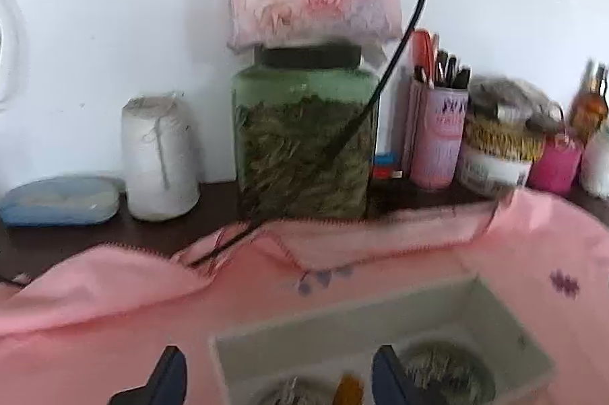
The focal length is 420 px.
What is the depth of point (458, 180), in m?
0.471
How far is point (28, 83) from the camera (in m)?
0.354
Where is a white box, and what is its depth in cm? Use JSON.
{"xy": [325, 344], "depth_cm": 25.2}
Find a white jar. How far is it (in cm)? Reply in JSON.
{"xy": [606, 155], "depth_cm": 42.0}
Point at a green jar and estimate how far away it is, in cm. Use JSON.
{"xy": [296, 97], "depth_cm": 29.5}
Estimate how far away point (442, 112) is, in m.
0.395
